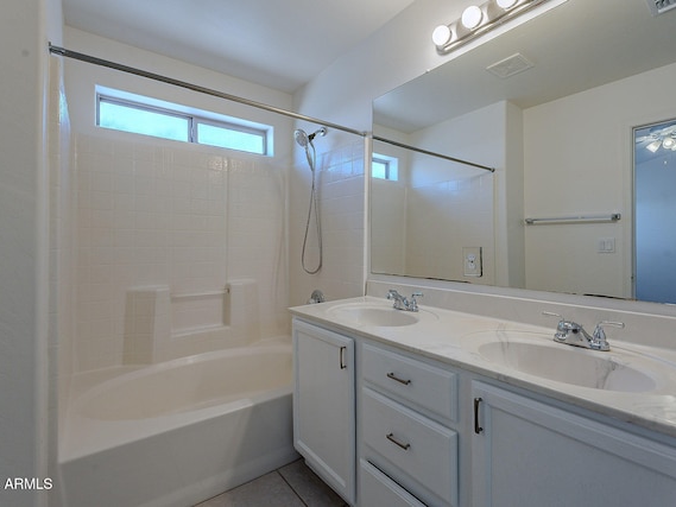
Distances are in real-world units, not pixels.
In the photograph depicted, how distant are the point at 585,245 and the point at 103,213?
2532 millimetres

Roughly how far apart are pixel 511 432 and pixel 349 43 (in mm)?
2275

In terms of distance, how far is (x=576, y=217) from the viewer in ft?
3.65

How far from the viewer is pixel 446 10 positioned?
1532mm

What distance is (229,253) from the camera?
243 centimetres

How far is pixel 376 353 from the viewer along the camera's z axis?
1.12 meters

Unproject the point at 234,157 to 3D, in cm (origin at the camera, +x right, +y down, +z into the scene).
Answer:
(-80, -75, 244)

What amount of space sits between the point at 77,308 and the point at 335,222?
168 cm

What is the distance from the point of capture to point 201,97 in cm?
230

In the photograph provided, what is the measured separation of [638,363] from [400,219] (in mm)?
1225

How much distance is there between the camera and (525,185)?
4.11 ft

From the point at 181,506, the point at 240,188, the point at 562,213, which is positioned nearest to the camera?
the point at 562,213

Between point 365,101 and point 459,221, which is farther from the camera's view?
point 365,101

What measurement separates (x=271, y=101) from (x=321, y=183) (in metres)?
0.91

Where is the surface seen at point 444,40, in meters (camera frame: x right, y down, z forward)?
(0.53, -1.05, 1.51)

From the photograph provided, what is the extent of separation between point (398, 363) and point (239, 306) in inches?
66.4

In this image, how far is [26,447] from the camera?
38.6 inches

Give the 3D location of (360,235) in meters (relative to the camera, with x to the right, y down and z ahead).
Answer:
(0.15, -0.12, 2.01)

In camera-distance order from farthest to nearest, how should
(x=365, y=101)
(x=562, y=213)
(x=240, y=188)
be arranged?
(x=240, y=188) → (x=365, y=101) → (x=562, y=213)

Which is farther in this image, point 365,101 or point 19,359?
point 365,101

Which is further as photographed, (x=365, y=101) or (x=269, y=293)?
(x=269, y=293)

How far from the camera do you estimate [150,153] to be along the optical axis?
6.94 ft

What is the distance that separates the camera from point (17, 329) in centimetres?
97
